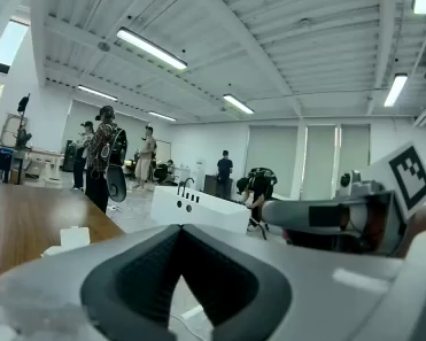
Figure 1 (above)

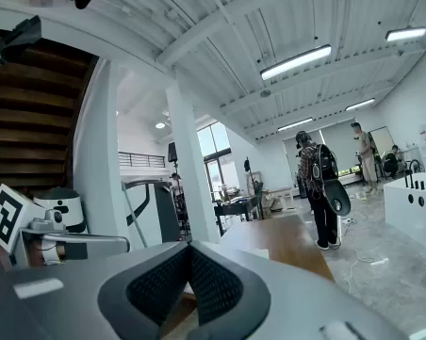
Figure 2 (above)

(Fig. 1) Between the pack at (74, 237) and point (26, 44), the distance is 6.86 m.
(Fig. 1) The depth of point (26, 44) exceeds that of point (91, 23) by 0.90 m.
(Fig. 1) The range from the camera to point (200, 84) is 3.64 m.
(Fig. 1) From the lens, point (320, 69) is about 2.57 m away.
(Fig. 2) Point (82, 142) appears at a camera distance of 1.46 m.
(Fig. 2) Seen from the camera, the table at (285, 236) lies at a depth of 0.79 m.
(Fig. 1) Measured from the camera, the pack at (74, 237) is 0.40 m away.
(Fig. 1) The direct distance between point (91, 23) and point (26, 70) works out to 4.02 m.
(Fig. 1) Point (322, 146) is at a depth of 4.36 m.
